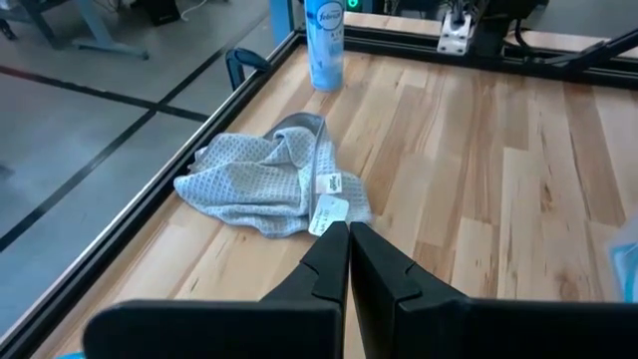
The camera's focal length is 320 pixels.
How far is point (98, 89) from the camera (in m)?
2.275
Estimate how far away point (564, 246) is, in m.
0.354
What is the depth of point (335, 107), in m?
0.543
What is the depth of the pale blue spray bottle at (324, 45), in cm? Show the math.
True size ≈ 5.6 cm
Edge pixels: (308, 45), (343, 45)
Size in pixels = 343 - 308 = 35 px
Depth = focal length × true size / size in pixels = 320 × 5.6 / 35 = 51.2 cm
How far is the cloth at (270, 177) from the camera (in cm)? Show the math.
True size ≈ 20.5 cm
Edge pixels: (178, 194), (336, 166)
Size in pixels = √((336 - 178)² + (194 - 166)²) = 160 px
Depth = focal length × true size / size in pixels = 320 × 20.5 / 160 = 41.0 cm
